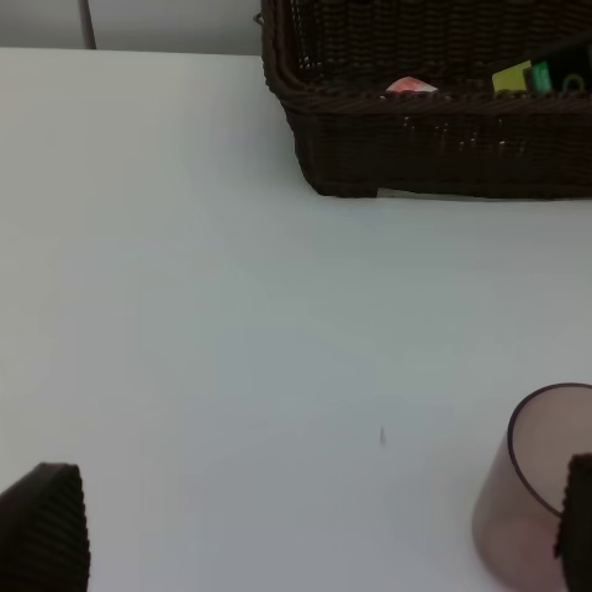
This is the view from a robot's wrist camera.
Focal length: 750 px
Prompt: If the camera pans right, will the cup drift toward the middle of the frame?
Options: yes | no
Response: yes

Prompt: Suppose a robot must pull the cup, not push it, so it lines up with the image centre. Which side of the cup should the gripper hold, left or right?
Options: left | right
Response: left

